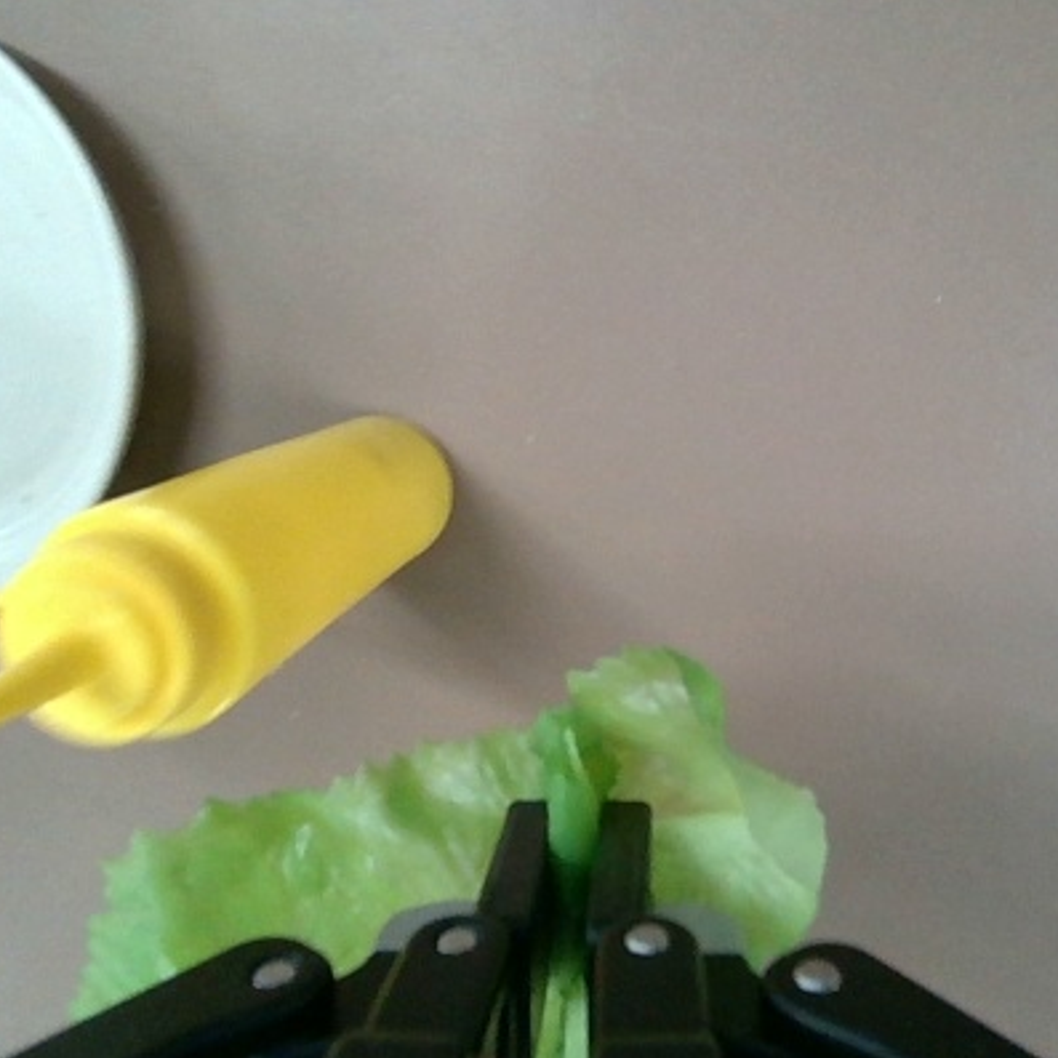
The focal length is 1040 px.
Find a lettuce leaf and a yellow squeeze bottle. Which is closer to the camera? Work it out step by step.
Lettuce leaf: at (315, 867), depth ≈ 14.3 cm
Yellow squeeze bottle: at (169, 595), depth ≈ 18.5 cm
Comparison: 14.3 < 18.5
Closer to the camera: lettuce leaf
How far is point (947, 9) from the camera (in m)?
0.28
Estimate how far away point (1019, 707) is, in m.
0.32
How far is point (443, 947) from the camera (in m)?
0.12
